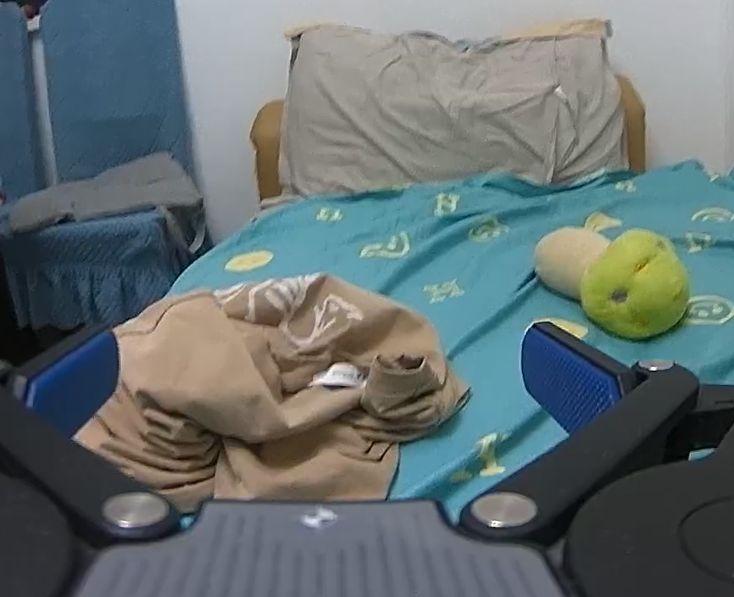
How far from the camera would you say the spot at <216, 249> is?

37.1 inches.

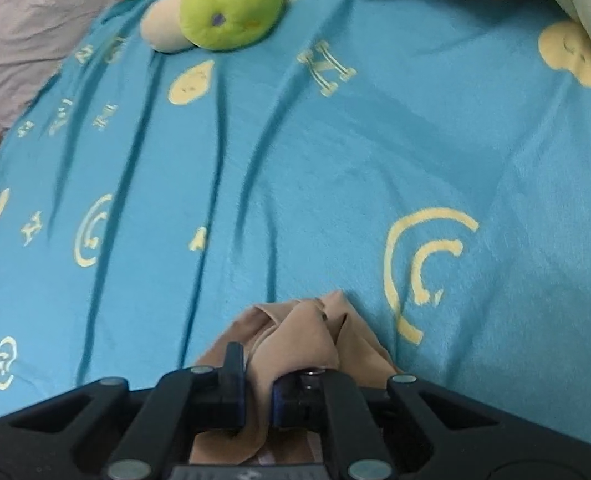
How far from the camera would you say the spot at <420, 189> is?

9.2 inches.

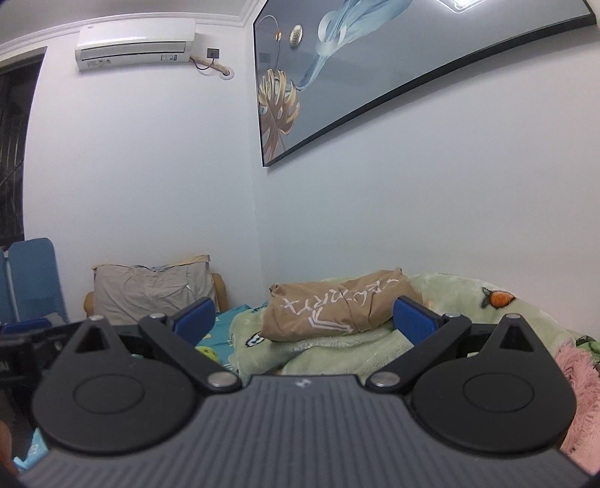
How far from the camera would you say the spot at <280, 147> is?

47.9 inches.

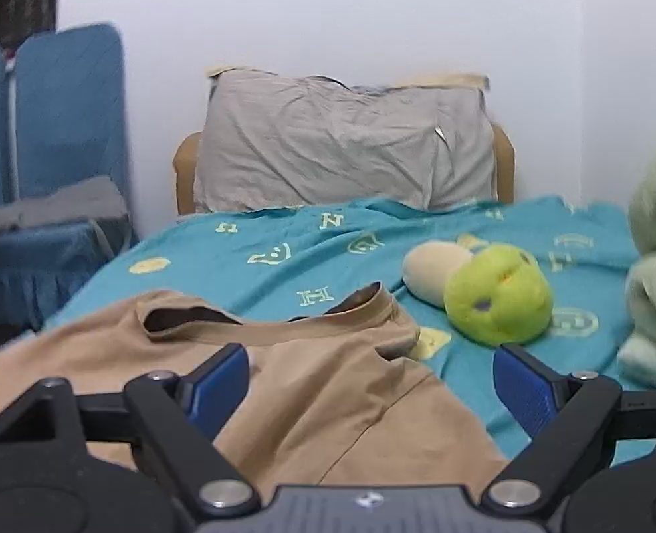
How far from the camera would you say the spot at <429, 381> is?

15.4 inches.

